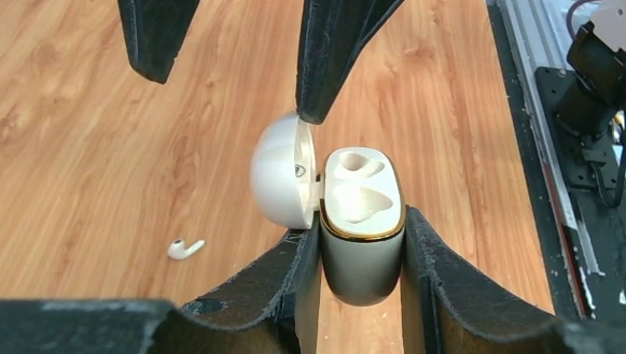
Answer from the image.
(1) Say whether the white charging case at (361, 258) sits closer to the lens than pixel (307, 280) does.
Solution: No
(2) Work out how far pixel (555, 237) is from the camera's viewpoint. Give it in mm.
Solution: ~475 millimetres
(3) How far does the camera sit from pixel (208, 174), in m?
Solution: ~0.489 metres
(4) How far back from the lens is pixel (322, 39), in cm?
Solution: ~11.9 centimetres
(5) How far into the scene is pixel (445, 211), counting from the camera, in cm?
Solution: ~47.5 centimetres
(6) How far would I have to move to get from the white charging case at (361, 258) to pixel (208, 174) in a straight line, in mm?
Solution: ~393 millimetres
